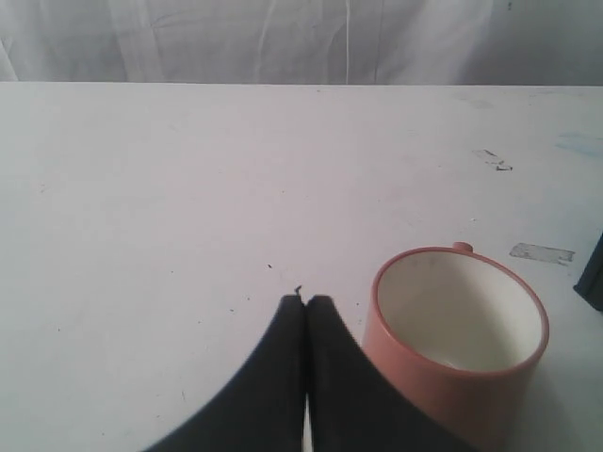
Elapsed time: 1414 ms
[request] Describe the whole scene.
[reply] A mostly bare white tabletop fills the view, with a few small dark specks and marks on it. A reddish mug sits at the lower right beside a black gripper tip, and part of another dark object shows at the right edge. Behind the table is a pale grey, translucent-looking backdrop.
[request] Give an estimate of the distance between pixel (490, 405) and the mug located at (458, 329).
[reply] 74 mm
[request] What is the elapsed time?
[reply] 1414 ms
[request] Is pixel (144, 71) or the mug located at (458, 329) the nearer one?
[reply] the mug located at (458, 329)
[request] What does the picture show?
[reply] A reddish-pink mug with a pale interior stands on a white surface, with a dark pointed gripper at the bottom of the view.
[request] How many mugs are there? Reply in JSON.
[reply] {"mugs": 1}
